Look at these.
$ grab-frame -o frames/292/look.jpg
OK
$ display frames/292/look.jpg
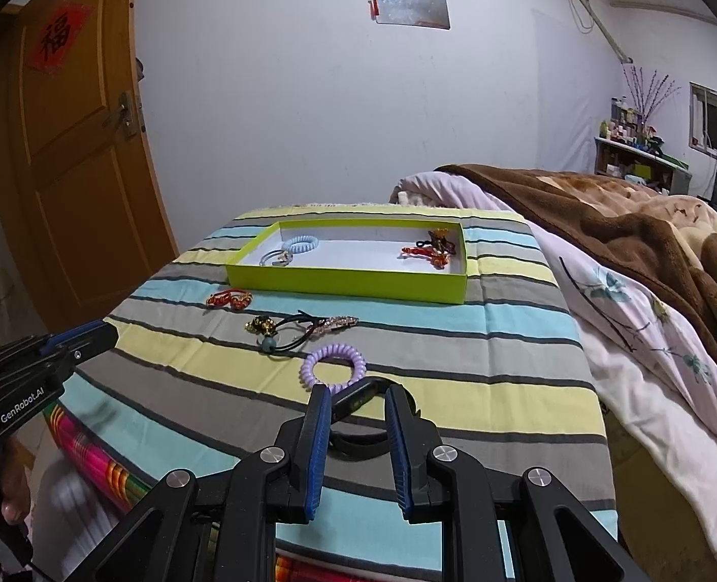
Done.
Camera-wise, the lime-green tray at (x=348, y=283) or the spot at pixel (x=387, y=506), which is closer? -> the spot at pixel (x=387, y=506)
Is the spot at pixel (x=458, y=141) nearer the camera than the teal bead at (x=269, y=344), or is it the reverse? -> the teal bead at (x=269, y=344)
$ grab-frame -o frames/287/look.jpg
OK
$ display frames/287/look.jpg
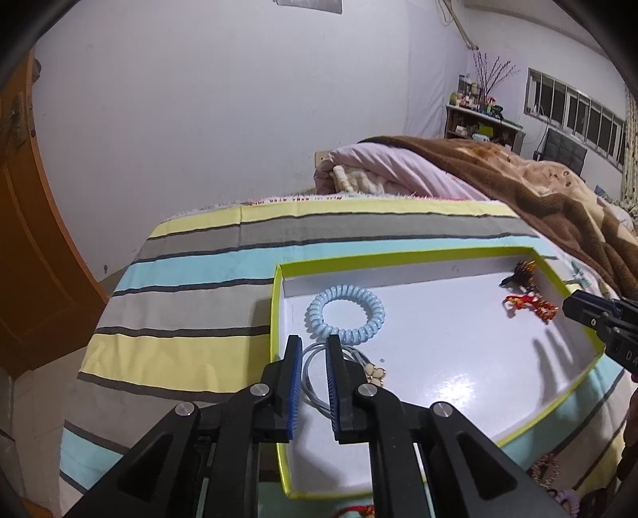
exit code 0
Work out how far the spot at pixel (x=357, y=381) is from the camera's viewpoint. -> 8.5 cm
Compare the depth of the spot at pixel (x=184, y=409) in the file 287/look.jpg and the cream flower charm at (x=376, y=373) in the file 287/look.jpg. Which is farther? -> the cream flower charm at (x=376, y=373) in the file 287/look.jpg
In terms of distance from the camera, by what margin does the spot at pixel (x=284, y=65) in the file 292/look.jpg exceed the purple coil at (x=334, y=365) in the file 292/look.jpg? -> 85.1 cm
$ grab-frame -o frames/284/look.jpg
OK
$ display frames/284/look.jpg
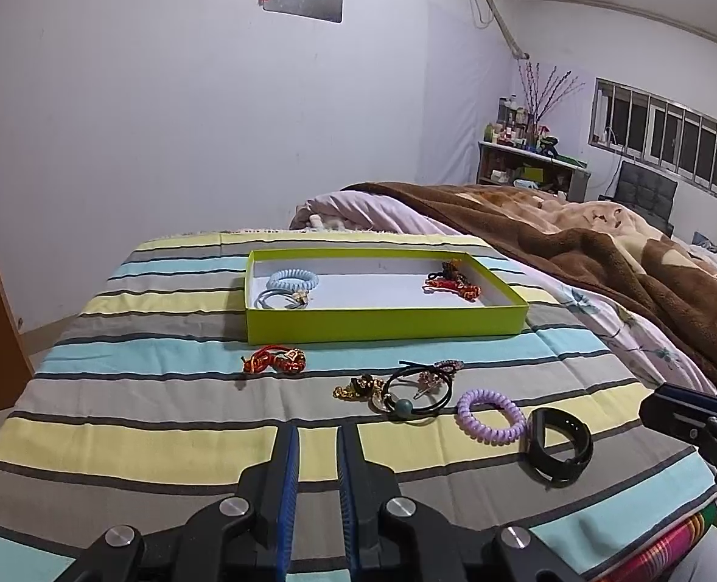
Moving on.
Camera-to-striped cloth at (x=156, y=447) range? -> 19.6 cm
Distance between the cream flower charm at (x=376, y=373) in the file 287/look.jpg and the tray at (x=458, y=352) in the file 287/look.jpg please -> 7.1 cm
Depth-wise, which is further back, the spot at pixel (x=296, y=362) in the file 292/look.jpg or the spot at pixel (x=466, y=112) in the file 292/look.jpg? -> the spot at pixel (x=466, y=112) in the file 292/look.jpg
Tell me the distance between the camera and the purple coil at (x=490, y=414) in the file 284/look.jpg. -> 26.1 cm
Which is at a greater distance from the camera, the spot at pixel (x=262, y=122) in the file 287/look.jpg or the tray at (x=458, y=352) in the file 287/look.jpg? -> the spot at pixel (x=262, y=122) in the file 287/look.jpg
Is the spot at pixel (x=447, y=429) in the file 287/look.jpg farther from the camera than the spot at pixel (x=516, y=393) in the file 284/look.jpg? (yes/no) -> no
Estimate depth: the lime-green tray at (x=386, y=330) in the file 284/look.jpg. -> 33.1 cm
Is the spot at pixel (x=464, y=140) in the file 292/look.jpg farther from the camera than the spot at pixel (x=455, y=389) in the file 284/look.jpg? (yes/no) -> yes
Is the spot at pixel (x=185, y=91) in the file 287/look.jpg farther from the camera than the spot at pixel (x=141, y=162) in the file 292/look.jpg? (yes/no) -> no
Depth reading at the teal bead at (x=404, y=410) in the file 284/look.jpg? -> 24.7 cm
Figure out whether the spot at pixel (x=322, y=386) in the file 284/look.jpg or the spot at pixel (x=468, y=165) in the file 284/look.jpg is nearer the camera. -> the spot at pixel (x=322, y=386) in the file 284/look.jpg
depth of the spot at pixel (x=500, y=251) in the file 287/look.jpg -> 19.7 cm
